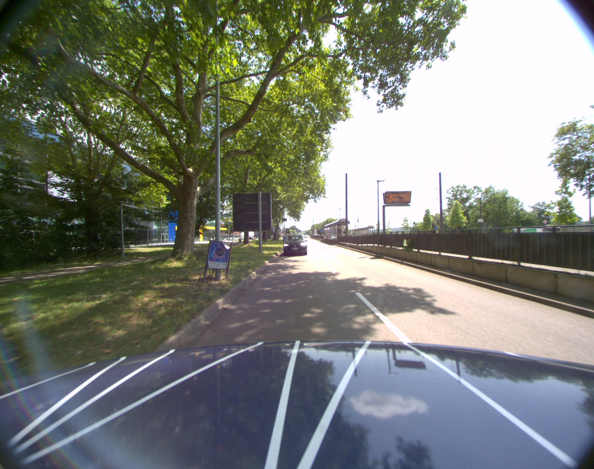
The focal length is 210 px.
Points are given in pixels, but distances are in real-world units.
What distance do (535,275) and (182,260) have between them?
38.9ft

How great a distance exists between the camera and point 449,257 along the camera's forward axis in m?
7.35

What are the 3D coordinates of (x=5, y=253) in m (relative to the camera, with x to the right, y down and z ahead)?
(-15.98, 0.93, 11.41)

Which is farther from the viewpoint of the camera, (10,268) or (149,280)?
(10,268)

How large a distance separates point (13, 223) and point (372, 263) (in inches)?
830

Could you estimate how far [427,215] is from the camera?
2274 inches

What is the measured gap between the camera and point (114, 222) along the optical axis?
18.9 metres

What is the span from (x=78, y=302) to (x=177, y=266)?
14.3 ft

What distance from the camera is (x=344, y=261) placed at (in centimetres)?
1250

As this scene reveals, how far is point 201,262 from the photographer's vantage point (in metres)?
9.97

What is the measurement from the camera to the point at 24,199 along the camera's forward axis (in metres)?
13.2

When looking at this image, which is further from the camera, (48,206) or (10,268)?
(48,206)

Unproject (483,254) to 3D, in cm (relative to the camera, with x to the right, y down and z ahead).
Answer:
(537, 51, 603)

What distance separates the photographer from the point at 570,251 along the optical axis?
4090mm

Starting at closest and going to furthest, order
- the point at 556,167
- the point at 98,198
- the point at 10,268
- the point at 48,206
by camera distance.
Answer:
1. the point at 10,268
2. the point at 48,206
3. the point at 98,198
4. the point at 556,167

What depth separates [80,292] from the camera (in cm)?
552

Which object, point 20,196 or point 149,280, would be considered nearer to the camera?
point 149,280

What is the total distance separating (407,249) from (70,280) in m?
14.0

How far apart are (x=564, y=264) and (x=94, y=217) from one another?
1009 inches

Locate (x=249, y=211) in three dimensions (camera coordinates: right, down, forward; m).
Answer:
(-4.06, -2.08, 17.34)

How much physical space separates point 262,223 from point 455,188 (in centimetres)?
7201

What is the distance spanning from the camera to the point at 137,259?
16760 mm

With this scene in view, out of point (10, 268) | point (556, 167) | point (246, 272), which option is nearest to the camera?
point (246, 272)
